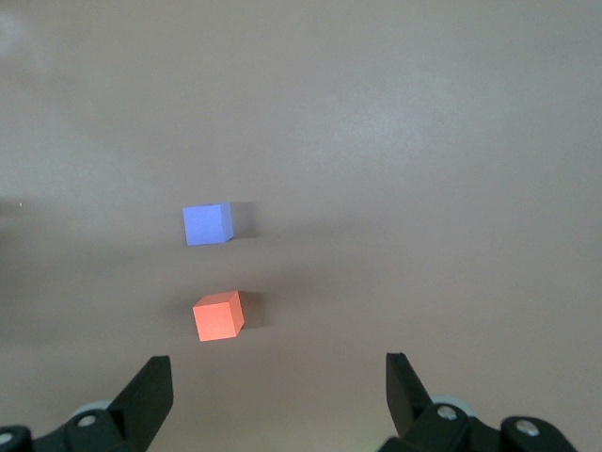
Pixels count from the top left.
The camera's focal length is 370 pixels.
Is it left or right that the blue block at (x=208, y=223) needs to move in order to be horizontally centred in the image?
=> right
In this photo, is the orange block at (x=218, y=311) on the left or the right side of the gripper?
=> left
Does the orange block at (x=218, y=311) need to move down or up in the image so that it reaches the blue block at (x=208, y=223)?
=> up
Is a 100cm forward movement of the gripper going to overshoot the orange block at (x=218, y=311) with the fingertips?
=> yes
